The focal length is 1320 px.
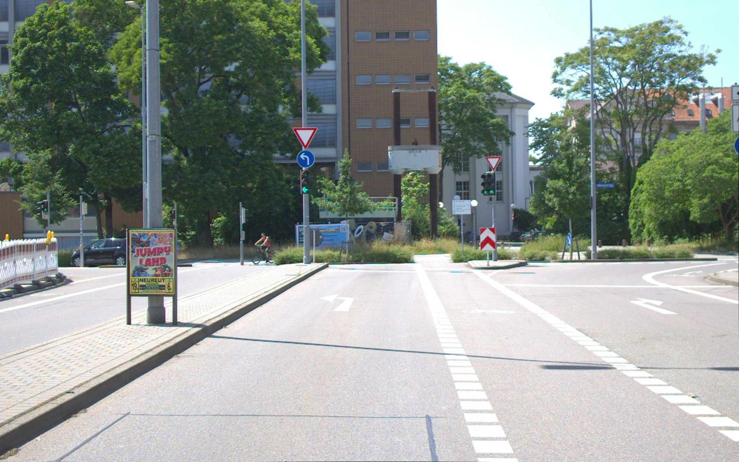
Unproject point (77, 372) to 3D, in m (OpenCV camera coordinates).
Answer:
(-2.65, 1.33, 12.09)

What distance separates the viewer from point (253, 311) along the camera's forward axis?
21161mm

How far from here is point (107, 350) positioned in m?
14.2

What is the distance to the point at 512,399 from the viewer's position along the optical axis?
38.4ft

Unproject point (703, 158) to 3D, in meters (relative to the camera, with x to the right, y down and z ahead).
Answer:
(18.47, -3.68, 72.39)

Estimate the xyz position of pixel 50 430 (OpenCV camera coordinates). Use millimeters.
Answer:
(-2243, 1434, 9337)

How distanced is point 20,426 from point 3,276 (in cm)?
2024

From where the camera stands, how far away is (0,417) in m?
9.40

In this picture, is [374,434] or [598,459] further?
[374,434]

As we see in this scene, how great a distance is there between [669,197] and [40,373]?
66.6m

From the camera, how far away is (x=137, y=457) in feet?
28.2

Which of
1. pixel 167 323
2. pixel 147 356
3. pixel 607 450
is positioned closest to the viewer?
pixel 607 450

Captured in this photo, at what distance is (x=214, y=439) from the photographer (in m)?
9.43

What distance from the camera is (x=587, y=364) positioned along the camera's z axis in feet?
48.4

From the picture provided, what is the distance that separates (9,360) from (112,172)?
66.1 m

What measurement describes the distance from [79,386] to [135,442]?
2103 millimetres

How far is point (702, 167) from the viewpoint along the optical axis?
7264 cm

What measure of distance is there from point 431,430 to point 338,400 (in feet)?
6.09

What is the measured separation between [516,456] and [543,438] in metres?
0.68

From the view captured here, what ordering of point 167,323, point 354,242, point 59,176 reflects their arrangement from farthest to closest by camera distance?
point 59,176 → point 354,242 → point 167,323

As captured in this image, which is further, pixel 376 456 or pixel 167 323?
pixel 167 323

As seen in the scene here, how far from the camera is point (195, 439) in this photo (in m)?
9.32

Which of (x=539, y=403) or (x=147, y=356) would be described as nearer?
(x=539, y=403)
